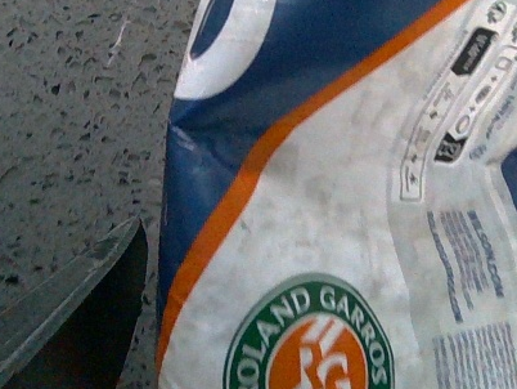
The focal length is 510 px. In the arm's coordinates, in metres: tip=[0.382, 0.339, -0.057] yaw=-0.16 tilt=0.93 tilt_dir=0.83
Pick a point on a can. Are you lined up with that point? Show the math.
Can: at (346, 271)
Spot straight below the gripper: (351, 234)
Offset right in the image ~ -0.012 m
Offset up in the image ~ -0.006 m
Image right, in the arm's axes = (cos(yaw), sin(yaw)) = (cos(-0.16), sin(-0.16)) = (0.987, -0.159)
Image up, in the arm's axes = (-sin(yaw), cos(yaw)) = (0.159, 0.987)
Move = offset right * image right + offset up * image up = -0.012 * (0.987, -0.159) + (-0.006) * (0.159, 0.987) = (-0.013, -0.004) m
New position = tip + move = (0.382, 0.339) + (-0.013, -0.004) = (0.369, 0.335) m
Length of the move = sqrt((-0.013)**2 + (-0.004)**2) = 0.014 m
Lined up (within 0.02 m)? 0.014 < 0.02, so yes
